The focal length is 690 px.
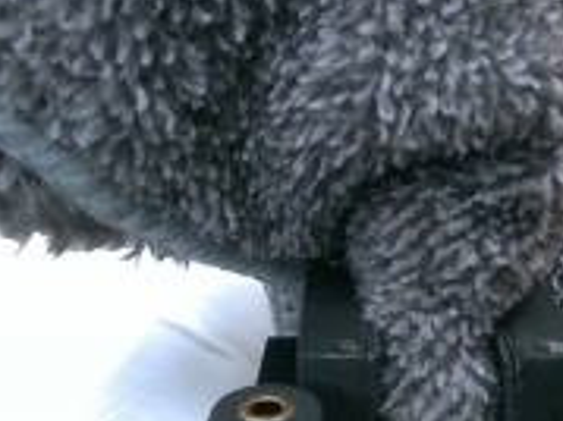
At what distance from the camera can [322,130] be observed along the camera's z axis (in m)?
0.078

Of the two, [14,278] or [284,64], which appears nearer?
[284,64]

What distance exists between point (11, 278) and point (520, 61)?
0.464 feet

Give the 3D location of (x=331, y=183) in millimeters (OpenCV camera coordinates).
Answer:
(6, -3, 81)

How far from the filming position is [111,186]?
0.082 m

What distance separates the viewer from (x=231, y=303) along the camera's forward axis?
0.155 metres

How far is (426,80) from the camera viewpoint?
74 millimetres

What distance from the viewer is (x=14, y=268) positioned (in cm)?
17.6

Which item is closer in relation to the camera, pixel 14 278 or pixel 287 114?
pixel 287 114

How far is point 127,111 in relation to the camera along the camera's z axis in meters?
0.077

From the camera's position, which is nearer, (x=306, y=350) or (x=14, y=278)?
(x=306, y=350)

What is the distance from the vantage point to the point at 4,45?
0.075 m

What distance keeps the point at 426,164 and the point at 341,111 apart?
1.2cm

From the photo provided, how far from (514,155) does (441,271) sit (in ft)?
0.052

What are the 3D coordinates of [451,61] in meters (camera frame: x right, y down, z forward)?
(0.018, -0.016, 0.073)

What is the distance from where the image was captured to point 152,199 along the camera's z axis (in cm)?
8.2

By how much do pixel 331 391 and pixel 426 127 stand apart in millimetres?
31

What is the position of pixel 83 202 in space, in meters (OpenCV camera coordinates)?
(-0.023, -0.001, 0.083)

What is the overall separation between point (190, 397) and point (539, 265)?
0.287ft

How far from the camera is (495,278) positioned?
0.078 m

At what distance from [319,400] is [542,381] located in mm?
25
